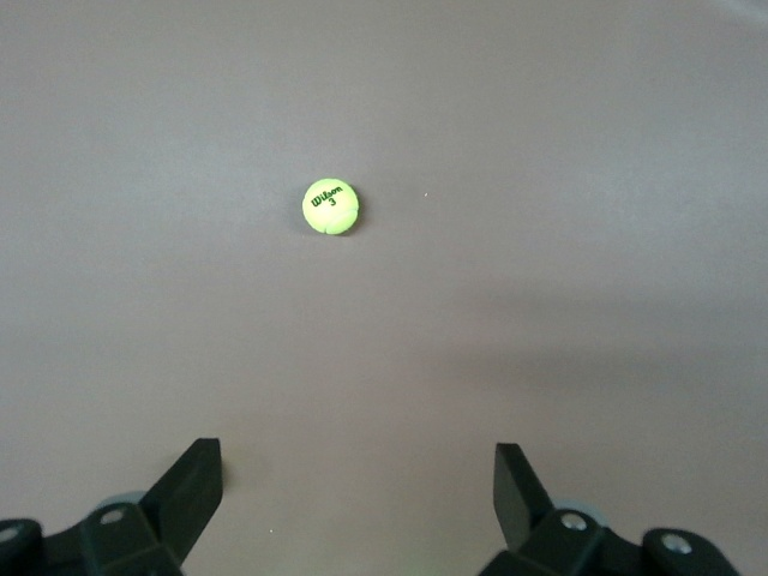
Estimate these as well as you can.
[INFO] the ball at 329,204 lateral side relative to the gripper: left
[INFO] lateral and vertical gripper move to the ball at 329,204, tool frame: 60mm to the left and 133mm up
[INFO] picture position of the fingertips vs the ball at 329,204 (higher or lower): lower
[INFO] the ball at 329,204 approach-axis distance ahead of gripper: 407mm
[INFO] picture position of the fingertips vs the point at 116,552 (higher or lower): higher
